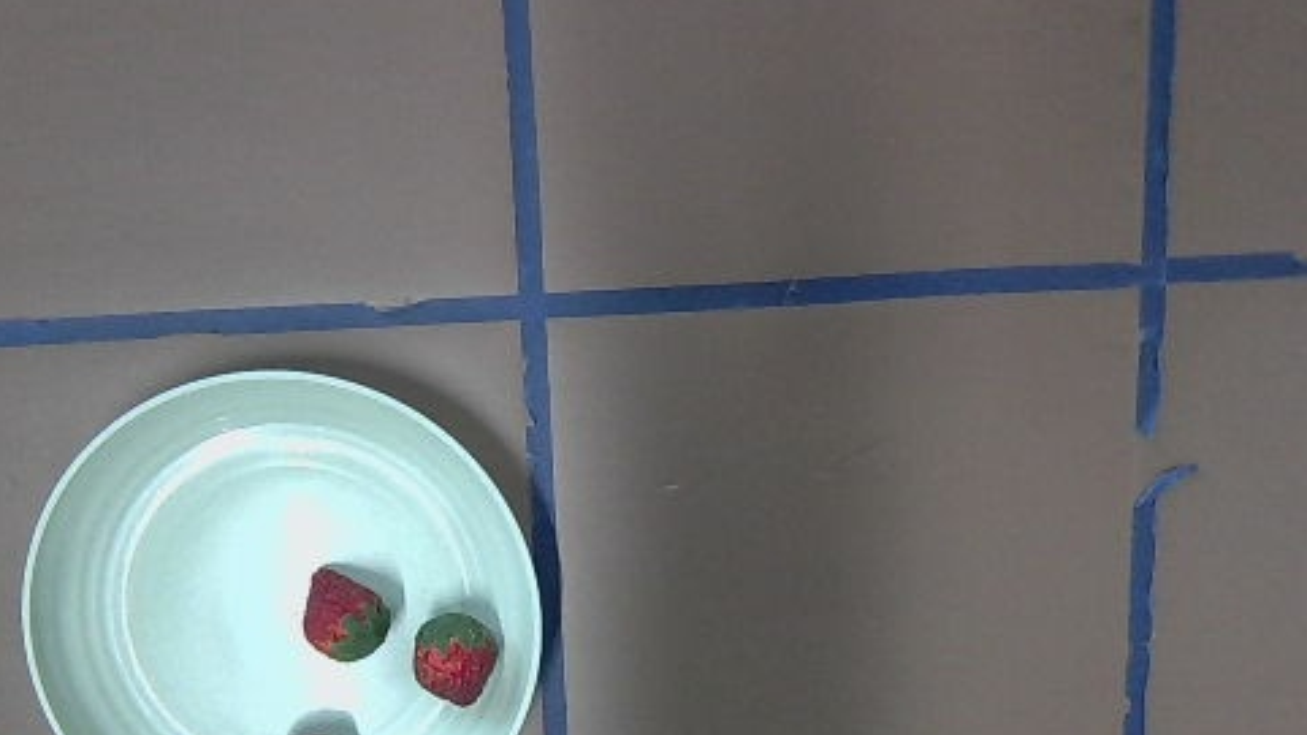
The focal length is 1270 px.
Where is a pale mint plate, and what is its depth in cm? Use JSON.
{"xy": [185, 532], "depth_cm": 49.5}
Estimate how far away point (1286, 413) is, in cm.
49.7
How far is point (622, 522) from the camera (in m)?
0.502
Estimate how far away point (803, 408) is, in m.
0.494
